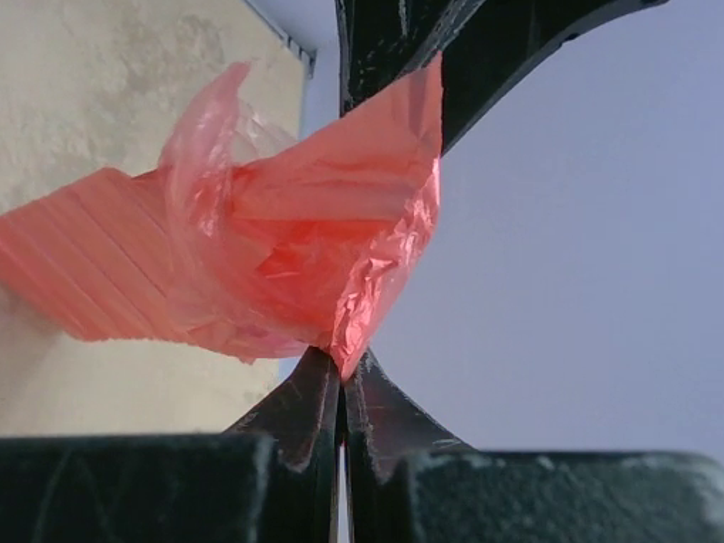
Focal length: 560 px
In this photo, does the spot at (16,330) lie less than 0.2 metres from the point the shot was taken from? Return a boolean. false
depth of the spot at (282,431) Close to 0.081 metres.
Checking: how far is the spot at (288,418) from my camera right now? Approximately 0.087 metres.
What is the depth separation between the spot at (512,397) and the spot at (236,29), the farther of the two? It's 0.116 metres farther away.
